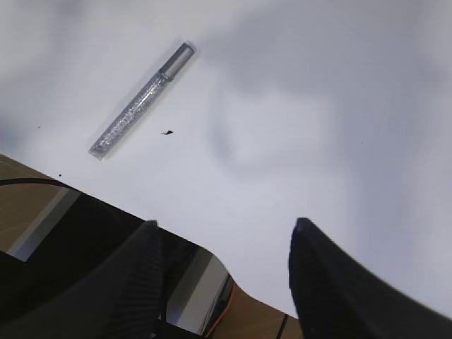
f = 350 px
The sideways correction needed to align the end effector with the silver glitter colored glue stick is 6.5 centimetres to the left.
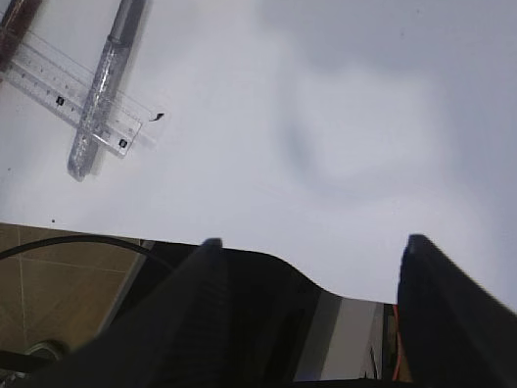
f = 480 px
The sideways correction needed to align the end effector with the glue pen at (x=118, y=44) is 11.6 centimetres to the left.
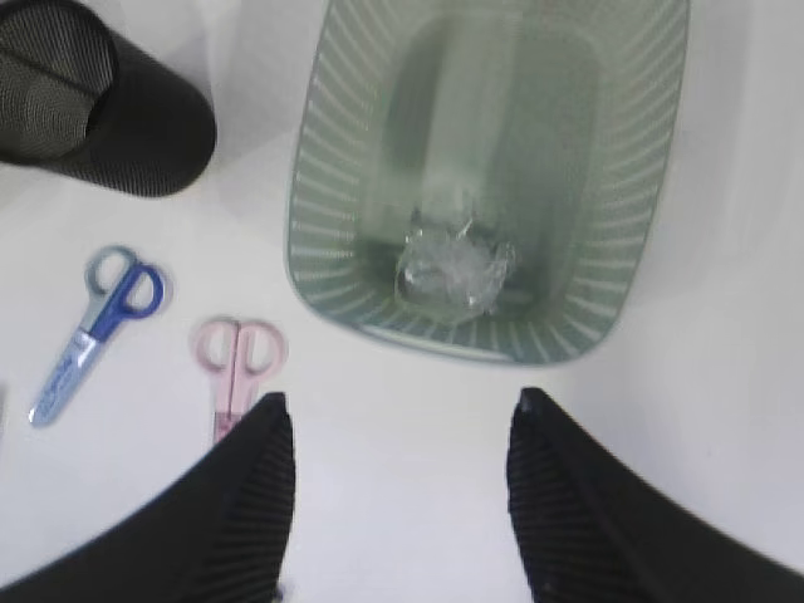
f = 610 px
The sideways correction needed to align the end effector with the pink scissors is 9.2 centimetres to the left.
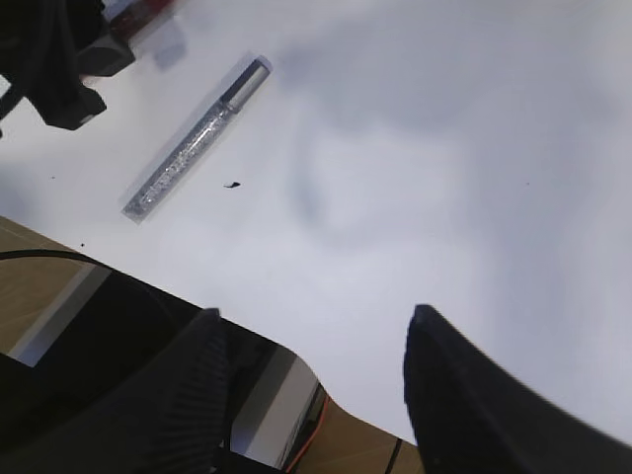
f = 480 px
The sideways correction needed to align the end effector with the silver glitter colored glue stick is 5.9 centimetres to the left.
